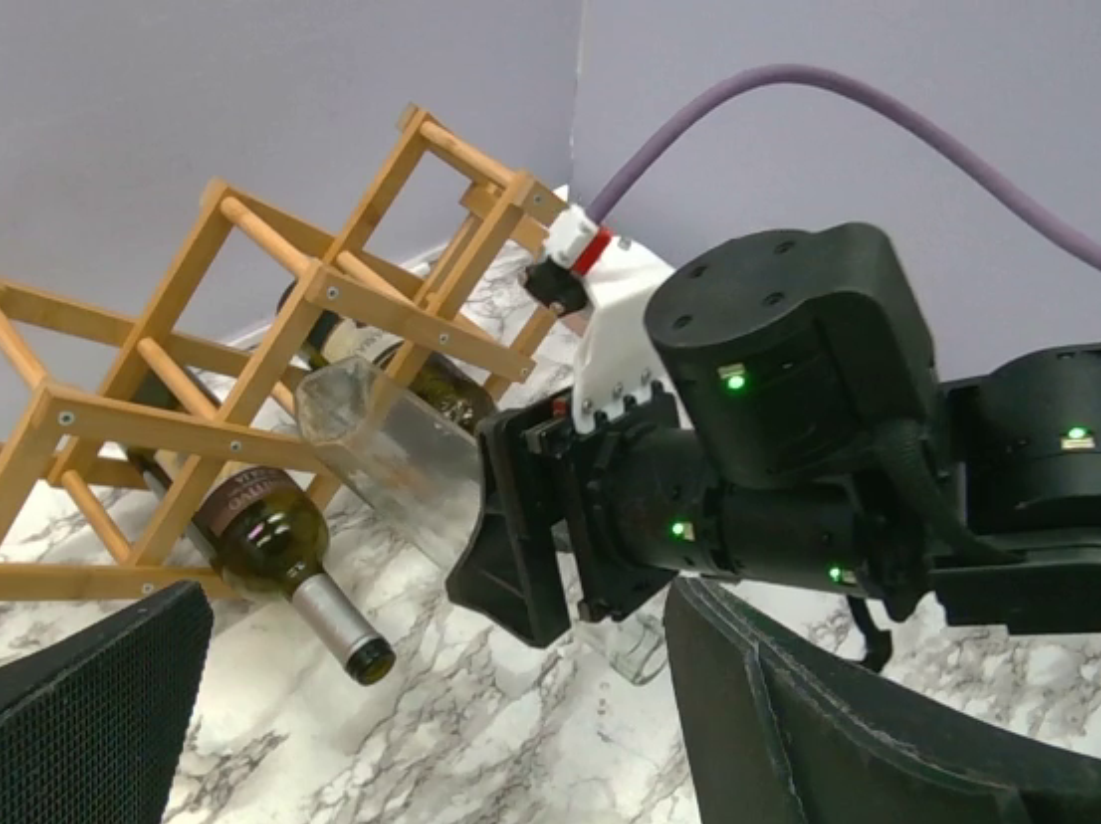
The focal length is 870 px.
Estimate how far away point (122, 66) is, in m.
0.587
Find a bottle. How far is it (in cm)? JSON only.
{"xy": [460, 389], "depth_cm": 59.8}
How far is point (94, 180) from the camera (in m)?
0.621
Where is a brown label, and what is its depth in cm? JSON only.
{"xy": [255, 482], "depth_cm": 53.0}
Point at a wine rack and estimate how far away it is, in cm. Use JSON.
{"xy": [349, 283], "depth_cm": 47.7}
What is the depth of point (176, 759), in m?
0.130
